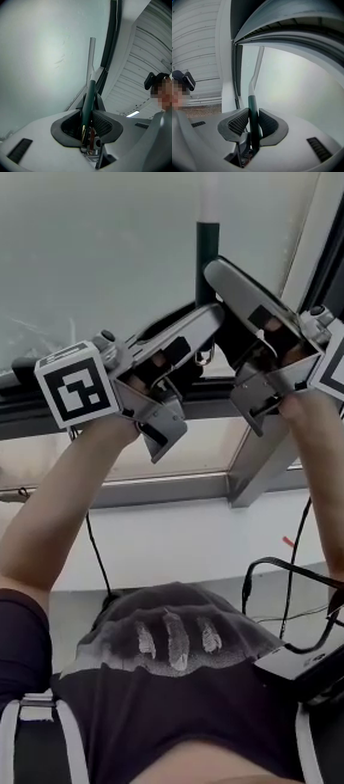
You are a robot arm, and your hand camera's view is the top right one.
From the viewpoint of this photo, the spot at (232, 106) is 0.76 meters away.
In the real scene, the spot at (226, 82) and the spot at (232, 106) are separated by 0.65 meters, point to point.
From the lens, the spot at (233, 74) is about 0.51 meters away.
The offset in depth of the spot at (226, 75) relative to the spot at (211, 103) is -0.22 meters.
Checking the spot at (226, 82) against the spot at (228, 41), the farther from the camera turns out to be the spot at (226, 82).
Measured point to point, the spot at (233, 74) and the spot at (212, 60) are 1.17 meters apart.
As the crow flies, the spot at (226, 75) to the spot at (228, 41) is 0.81 meters.
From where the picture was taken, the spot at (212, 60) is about 0.97 meters away.
